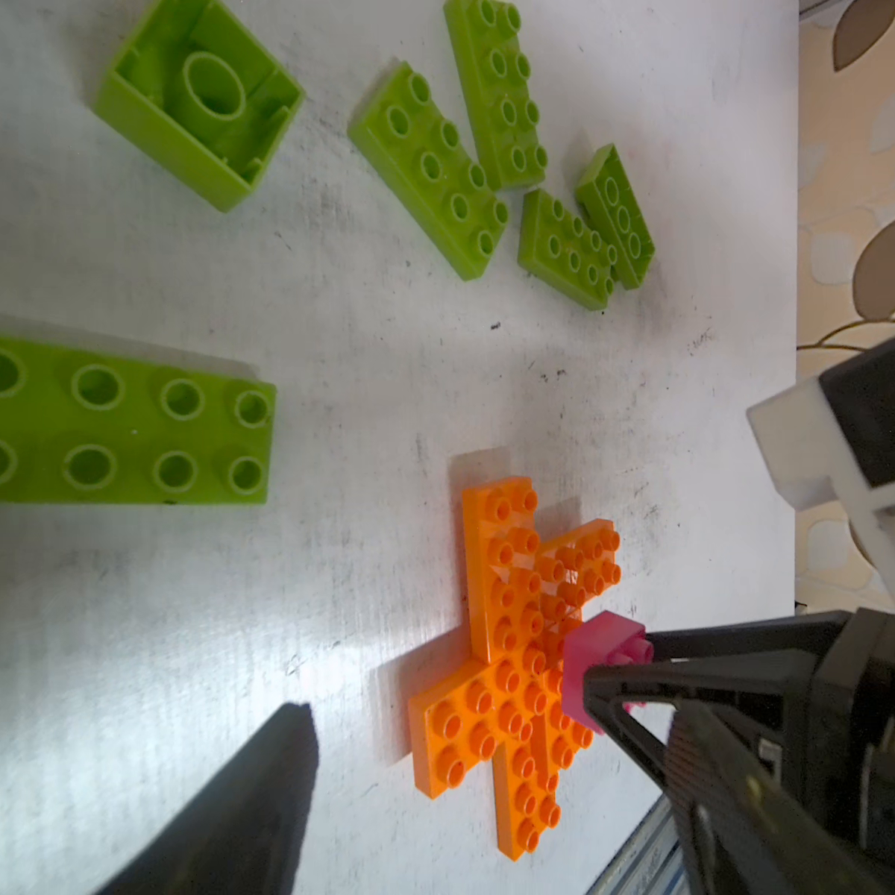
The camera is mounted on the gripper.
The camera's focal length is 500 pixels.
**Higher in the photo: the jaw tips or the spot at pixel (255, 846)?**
The jaw tips are higher in the photo.

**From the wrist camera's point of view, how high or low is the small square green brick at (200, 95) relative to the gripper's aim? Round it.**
That's 10cm up, gripper frame.

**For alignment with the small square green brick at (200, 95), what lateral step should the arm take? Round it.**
Just about 7cm to the left.

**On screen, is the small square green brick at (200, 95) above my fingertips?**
Yes.

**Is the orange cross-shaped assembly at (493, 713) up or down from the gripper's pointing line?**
Go down.

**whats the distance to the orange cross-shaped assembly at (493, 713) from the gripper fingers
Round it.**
11cm away.

